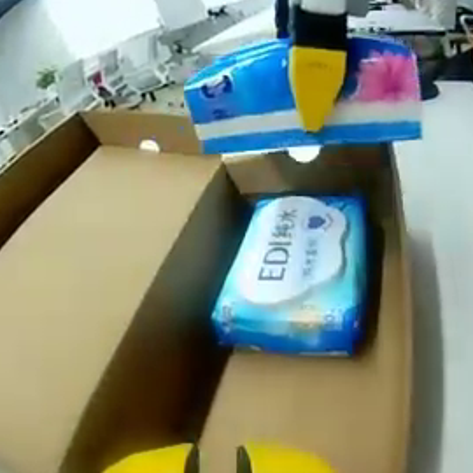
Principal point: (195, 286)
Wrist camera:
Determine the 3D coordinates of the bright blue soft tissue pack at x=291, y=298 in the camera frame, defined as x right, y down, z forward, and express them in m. (0.052, 0.008, 0.232)
